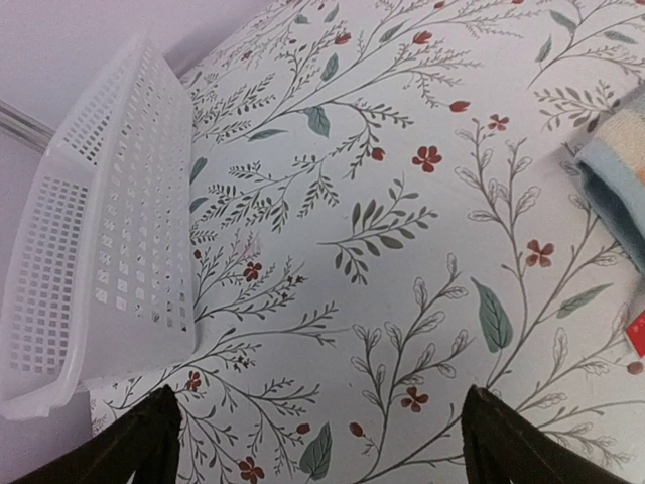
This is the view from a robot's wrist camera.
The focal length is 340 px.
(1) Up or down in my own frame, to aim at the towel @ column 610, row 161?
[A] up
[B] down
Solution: [A] up
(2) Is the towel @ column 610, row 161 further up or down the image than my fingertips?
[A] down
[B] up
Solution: [B] up
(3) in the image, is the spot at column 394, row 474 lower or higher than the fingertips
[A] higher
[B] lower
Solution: [B] lower
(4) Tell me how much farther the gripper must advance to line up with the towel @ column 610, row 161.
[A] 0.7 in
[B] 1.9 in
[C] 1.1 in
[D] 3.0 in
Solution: [B] 1.9 in
